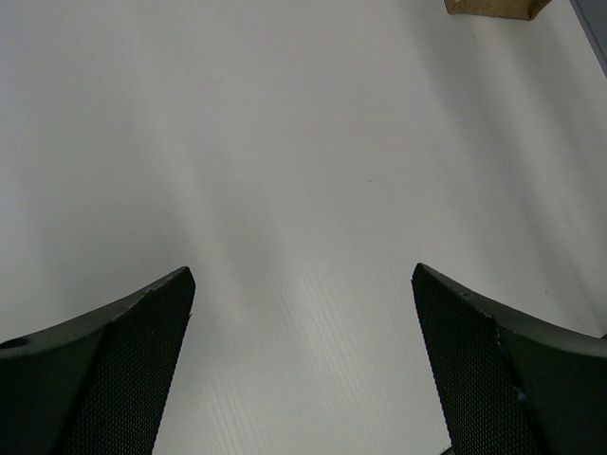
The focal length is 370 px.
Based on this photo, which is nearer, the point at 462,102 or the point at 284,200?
the point at 284,200

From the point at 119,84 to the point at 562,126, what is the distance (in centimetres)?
49.4

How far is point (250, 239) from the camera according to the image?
0.29 m

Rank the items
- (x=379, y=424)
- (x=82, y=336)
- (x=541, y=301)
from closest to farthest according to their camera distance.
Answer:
(x=82, y=336) < (x=379, y=424) < (x=541, y=301)

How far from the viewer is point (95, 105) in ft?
0.89

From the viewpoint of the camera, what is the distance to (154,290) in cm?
11.4

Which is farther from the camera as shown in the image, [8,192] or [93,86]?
[93,86]

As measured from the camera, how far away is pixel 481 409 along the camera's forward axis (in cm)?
9.1

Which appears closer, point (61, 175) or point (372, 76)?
point (61, 175)

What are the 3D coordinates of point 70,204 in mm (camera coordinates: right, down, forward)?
(-163, -18, 253)

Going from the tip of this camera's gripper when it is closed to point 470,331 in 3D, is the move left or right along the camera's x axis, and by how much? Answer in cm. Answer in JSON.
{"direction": "right", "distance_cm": 4.4}

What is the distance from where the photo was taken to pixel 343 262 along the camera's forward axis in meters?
0.32

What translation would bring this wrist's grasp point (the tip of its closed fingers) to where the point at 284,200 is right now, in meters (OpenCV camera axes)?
(-0.017, -0.043, 0.159)

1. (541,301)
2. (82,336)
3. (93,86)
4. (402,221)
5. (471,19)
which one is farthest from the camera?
(471,19)

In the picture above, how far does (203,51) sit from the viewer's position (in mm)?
311

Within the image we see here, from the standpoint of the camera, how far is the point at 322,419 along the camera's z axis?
283 mm

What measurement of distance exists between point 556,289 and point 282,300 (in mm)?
306

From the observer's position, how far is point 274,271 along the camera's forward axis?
0.29 metres

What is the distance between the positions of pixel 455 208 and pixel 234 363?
255 mm

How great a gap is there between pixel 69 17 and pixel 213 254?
0.692 ft

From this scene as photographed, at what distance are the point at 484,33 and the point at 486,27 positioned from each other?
1.1cm

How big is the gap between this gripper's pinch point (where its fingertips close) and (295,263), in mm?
151

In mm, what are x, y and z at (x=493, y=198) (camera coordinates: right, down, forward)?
(198, -34, 390)

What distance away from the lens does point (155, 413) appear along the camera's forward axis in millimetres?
111

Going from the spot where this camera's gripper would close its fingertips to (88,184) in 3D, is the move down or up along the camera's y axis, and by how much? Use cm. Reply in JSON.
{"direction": "up", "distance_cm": 5.0}

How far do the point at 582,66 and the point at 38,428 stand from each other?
2.151ft

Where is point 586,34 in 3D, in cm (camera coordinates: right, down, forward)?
(39.9, -27.9, 52.4)
